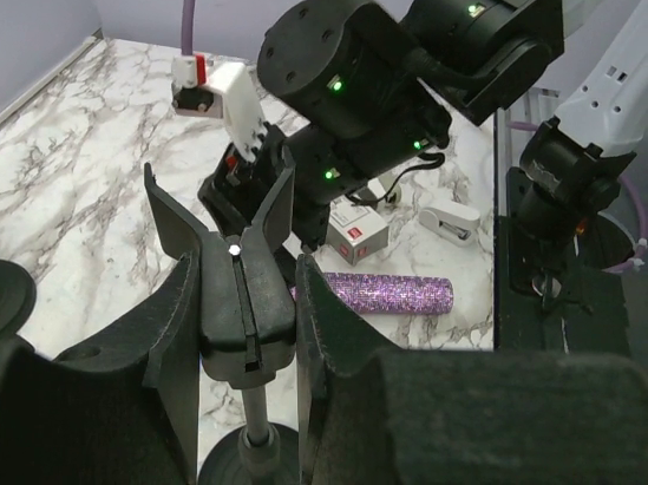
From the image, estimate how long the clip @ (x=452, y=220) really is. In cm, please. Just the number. 6.7
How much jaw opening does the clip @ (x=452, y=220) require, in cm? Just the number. 4.1
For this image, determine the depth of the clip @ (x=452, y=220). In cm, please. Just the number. 52.5
